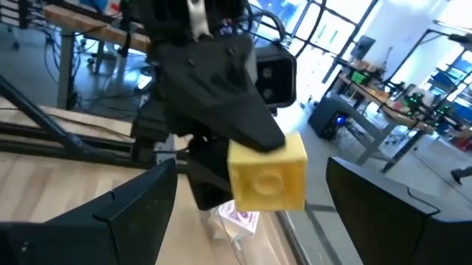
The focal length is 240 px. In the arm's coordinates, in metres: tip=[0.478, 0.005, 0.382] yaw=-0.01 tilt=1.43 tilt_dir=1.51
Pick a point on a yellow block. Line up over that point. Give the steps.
Yellow block: pixel (268, 175)
Spot straight below the gripper: (257, 172)
Error right in the image: about -0.001 m
Error up in the image: about -0.013 m
Image right, in the arm's axes = (cos(yaw), sin(yaw)) = (cos(-0.01), sin(-0.01)) = (1.000, -0.010)
Image up, in the arm's axes = (-sin(yaw), cos(yaw)) = (0.010, 1.000)
Move = error right * image right + error up * image up = -0.001 * (1.000, -0.010) + (-0.013) * (0.010, 1.000) = (-0.001, -0.013) m
New position = tip + move = (0.478, 0.005) + (-0.001, -0.013) = (0.477, -0.008) m
Distance to move = sqrt((-0.001)^2 + (-0.013)^2) = 0.013 m
Lined up already (within 0.02 m)? 0.013 < 0.02, so yes
